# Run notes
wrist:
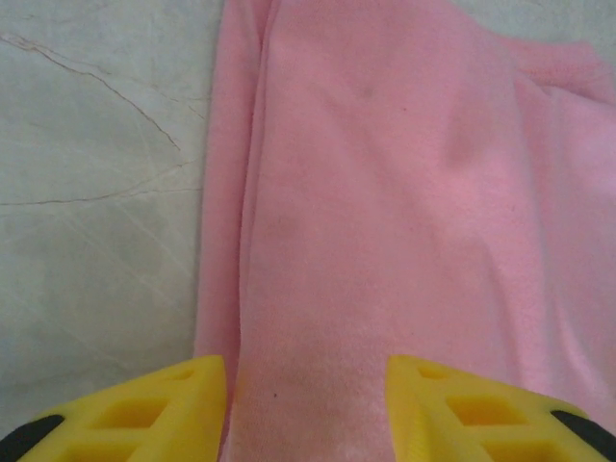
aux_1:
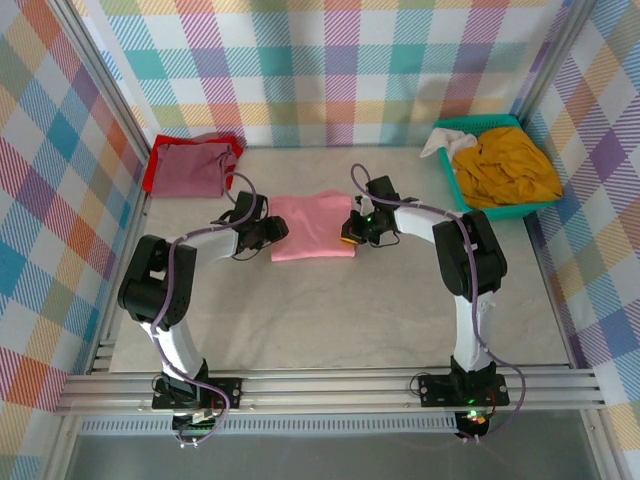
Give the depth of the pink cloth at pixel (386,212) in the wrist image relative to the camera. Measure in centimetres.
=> Around 13.2 centimetres.
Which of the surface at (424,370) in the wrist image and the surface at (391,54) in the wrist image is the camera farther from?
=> The surface at (391,54) in the wrist image is the farther one.
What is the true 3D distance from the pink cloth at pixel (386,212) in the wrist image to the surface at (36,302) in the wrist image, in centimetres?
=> Looks like 10.6 centimetres.
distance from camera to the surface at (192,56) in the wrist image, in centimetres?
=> I'd estimate 11.0 centimetres.
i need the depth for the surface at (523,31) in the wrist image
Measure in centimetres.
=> Approximately 18.3 centimetres.
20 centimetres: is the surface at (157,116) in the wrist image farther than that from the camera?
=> No.
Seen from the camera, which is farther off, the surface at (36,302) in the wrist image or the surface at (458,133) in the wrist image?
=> The surface at (458,133) in the wrist image is more distant.
